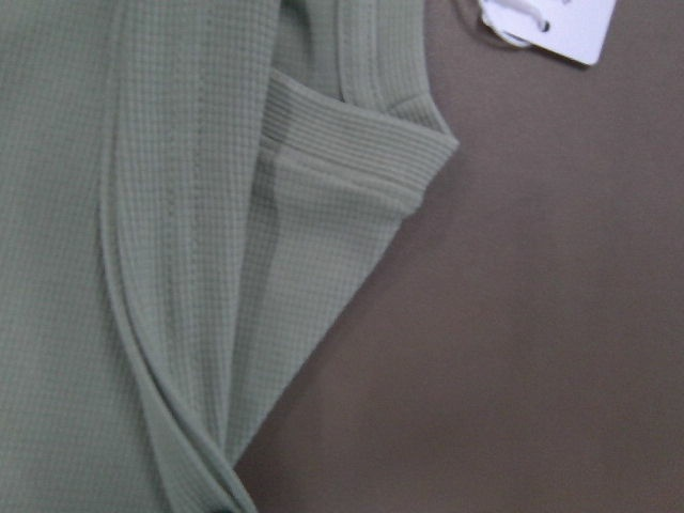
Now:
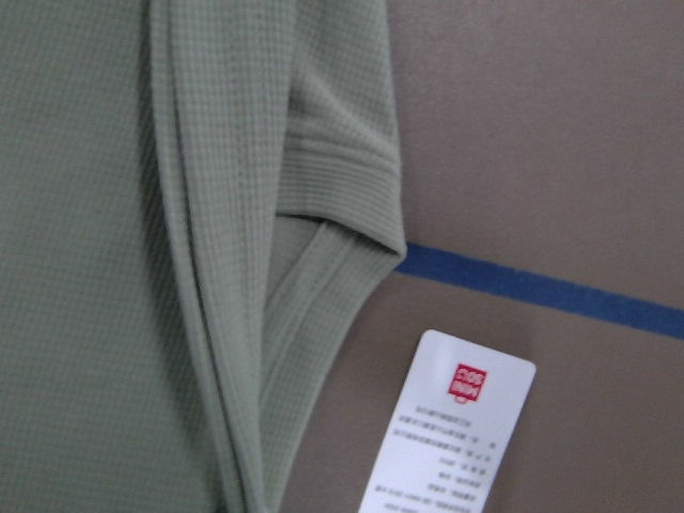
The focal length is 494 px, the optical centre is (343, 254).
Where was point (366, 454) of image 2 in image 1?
out of view
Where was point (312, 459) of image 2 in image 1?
out of view
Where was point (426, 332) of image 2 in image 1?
out of view
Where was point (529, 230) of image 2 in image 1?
out of view
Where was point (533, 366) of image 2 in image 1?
out of view
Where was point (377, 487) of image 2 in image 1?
out of view
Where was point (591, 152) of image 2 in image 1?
out of view
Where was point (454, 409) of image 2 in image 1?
out of view
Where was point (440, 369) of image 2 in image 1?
out of view
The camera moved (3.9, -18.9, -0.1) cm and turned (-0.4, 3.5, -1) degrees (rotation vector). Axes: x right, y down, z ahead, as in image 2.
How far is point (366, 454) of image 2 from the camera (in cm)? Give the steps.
Match in image 1: out of view, so can't triangulate
Depth ≈ 15.4 cm
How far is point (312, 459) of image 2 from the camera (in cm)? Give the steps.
Match in image 1: out of view, so can't triangulate
Depth ≈ 15.2 cm
